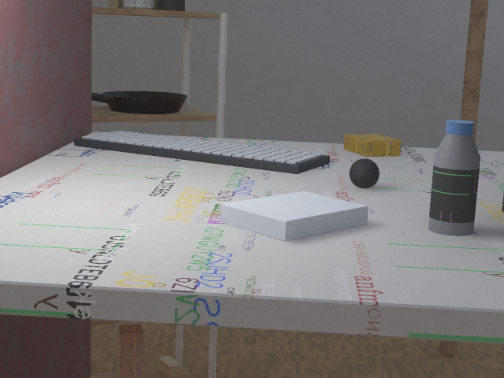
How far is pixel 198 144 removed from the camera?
1.42 metres

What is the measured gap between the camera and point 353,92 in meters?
4.68

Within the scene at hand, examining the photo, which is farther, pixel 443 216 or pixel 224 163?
pixel 224 163

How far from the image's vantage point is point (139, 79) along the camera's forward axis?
5.10 metres

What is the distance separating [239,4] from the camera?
480.9cm

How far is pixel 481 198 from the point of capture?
113.8cm

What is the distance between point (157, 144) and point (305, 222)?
57.3 cm

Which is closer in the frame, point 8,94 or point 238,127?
point 8,94

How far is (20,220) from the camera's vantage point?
2.963ft

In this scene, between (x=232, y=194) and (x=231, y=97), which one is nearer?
(x=232, y=194)

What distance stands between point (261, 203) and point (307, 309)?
27.1cm

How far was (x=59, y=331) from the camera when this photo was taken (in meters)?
1.50

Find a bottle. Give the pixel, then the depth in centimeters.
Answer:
[455,181], 90.5 centimeters

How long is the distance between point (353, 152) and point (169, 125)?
3658mm

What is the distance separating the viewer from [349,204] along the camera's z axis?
3.129 ft

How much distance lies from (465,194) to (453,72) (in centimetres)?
372.9

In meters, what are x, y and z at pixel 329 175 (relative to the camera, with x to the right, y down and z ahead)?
(0.120, -0.021, 1.268)

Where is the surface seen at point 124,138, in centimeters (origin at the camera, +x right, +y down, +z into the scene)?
(-22.5, -8.8, 144.6)
